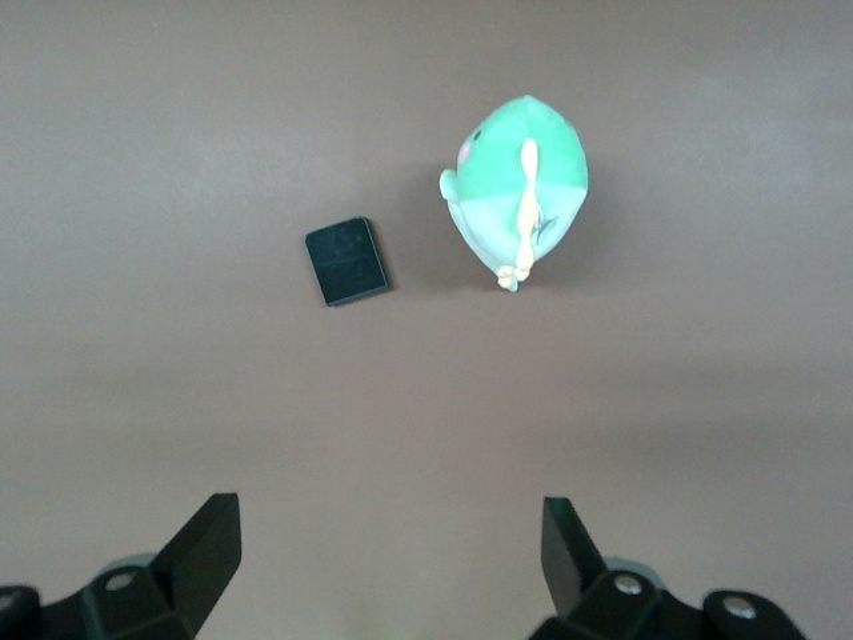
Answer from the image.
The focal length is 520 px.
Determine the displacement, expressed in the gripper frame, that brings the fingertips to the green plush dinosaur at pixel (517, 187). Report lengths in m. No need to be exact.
right: 0.08 / up: 0.13 / forward: 0.22
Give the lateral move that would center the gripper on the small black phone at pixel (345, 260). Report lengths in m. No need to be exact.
left: 0.08
